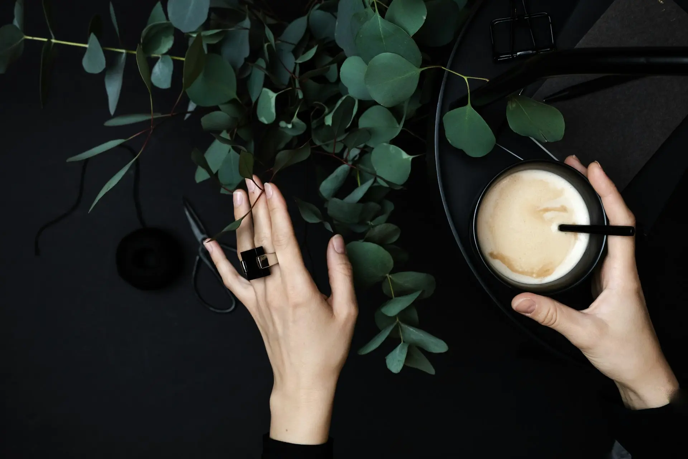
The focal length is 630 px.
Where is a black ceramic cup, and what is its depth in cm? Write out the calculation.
Location: (593, 239)
Endpoints: (548, 161), (561, 290)
Size in the image = √((561 − 548)² + (290 − 161)²) = 130 px
True size ≈ 9.2 cm
Distance = focal length × true size / size in the image = 630 × 9.2 / 130 = 44.6 cm
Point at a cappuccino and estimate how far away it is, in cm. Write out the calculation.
Location: (531, 227)
Endpoints: (531, 169), (531, 283)
Size in the image = 283 − 169 = 114 px
True size ≈ 8.1 cm
Distance = focal length × true size / size in the image = 630 × 8.1 / 114 = 44.8 cm
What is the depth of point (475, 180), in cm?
48.8
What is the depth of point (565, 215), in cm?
45.1
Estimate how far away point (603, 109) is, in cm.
48.4
